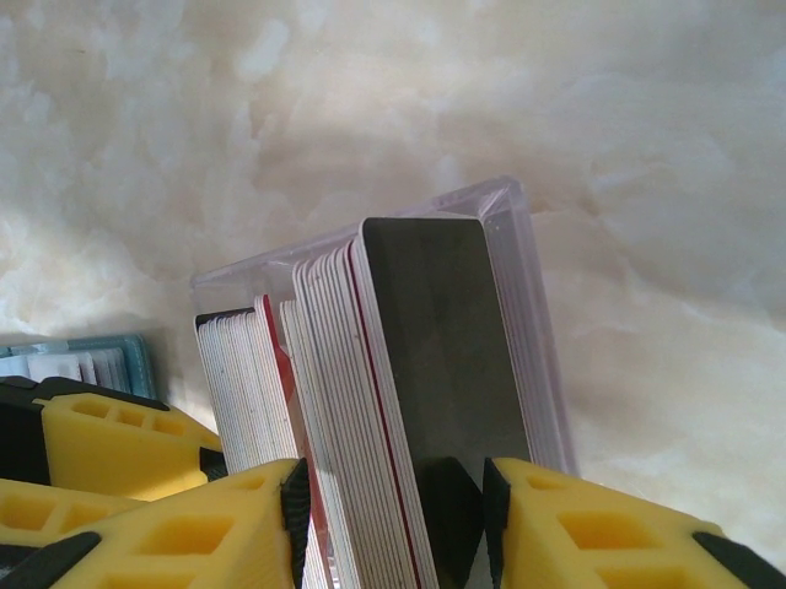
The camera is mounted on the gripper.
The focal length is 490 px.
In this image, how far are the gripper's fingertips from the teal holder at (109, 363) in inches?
approximately 6.5 inches
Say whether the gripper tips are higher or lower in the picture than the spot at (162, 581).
higher
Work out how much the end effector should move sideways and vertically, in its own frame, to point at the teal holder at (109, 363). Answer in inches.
left by 4.8 inches / down by 1.6 inches
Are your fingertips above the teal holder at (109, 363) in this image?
no
